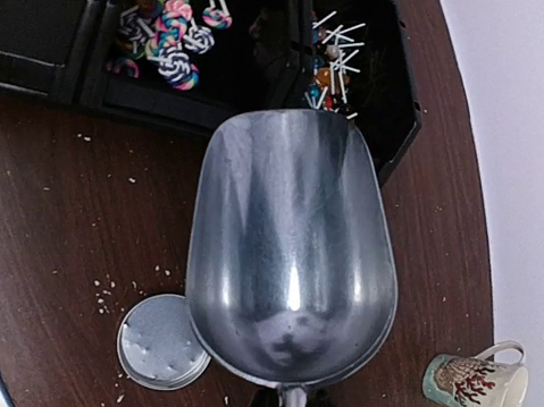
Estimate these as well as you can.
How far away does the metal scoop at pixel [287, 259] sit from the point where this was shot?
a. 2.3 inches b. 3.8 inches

b. 3.8 inches

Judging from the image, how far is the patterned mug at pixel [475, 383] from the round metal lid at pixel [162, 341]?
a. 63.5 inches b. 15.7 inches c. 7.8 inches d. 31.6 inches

b. 15.7 inches

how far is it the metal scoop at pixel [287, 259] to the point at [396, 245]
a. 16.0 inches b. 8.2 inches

a. 16.0 inches

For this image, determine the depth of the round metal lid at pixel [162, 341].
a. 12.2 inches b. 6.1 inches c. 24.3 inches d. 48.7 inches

a. 12.2 inches

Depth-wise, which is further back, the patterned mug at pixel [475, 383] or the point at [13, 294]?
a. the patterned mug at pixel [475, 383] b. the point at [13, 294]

a. the patterned mug at pixel [475, 383]

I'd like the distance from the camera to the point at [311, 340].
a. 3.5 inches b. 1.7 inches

a. 3.5 inches

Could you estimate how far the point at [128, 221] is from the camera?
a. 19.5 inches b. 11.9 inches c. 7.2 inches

b. 11.9 inches

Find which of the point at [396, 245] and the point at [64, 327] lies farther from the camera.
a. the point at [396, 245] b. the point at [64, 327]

a. the point at [396, 245]

